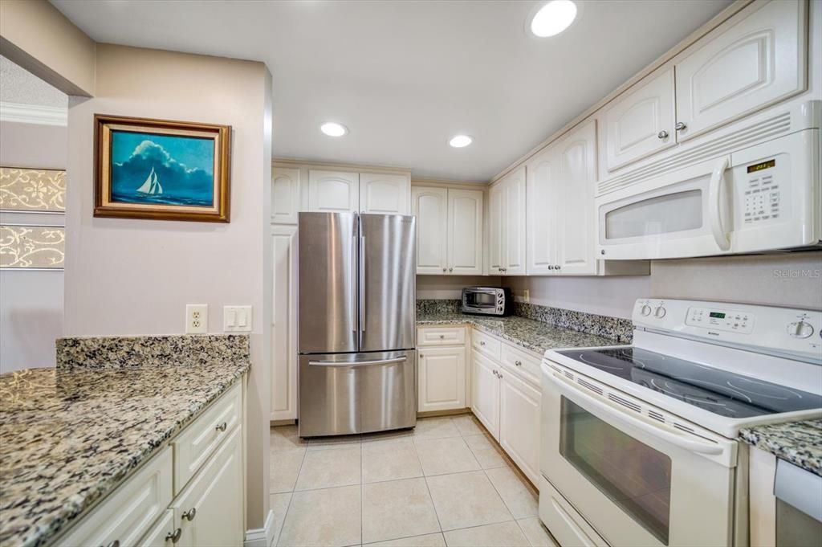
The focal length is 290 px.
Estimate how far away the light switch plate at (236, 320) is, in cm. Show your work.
Endpoints: (223, 319), (252, 319)
Real size ≈ 13.6 cm
Apparent size = 252 - 223 = 29 px
Distance = focal length × real size / apparent size = 290 × 13.6 / 29 = 136.0 cm
